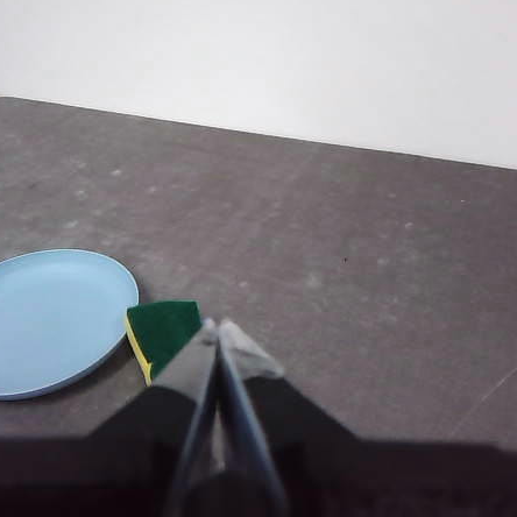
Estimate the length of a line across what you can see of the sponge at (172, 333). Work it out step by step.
Real span ~ 6.4 cm
Endpoints: (133, 349), (200, 322)
Span in the image = sqrt((200 - 133)**2 + (349 - 322)**2) = 72 px
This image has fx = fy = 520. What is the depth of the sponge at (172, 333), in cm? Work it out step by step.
Distance = focal length * real span / span in the image = 520 * 6.4 / 72 = 46.2 cm
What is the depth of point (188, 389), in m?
0.095
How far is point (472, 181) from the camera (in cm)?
71.3
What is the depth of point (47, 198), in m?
0.720
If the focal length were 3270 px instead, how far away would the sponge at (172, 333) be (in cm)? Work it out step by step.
Distance = focal length * real span / span in the image = 3270 * 6.4 / 72 = 290.7 cm
